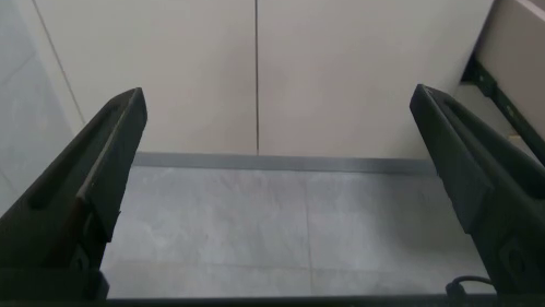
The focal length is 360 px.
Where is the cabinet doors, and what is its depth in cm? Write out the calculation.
Location: (344, 23)
Opposite edges: (258, 36), (476, 36)
Size in pixels = 476 − 258 = 218 px
Actual size ≈ 41.8 cm
Depth = focal length × actual size / size in pixels = 360 × 41.8 / 218 = 69.0 cm
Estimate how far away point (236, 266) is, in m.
0.81
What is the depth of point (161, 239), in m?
0.87
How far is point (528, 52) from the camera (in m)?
0.56
